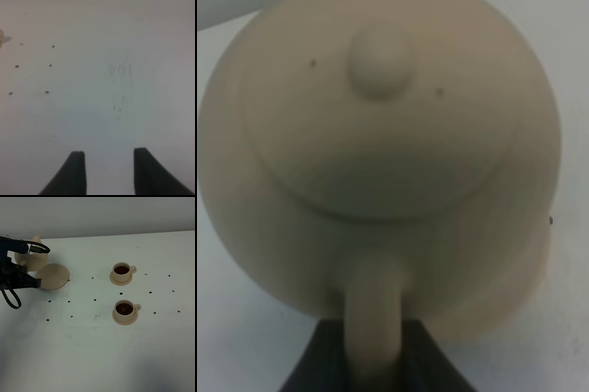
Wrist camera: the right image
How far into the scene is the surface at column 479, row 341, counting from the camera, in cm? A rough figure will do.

20 centimetres

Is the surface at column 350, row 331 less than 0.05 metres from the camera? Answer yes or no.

no

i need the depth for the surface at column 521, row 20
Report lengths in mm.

270 millimetres

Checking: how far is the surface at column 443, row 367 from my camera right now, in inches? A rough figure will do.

4 inches

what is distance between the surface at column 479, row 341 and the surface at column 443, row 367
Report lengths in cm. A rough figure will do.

12 centimetres

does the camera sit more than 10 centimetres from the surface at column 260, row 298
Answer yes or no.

yes

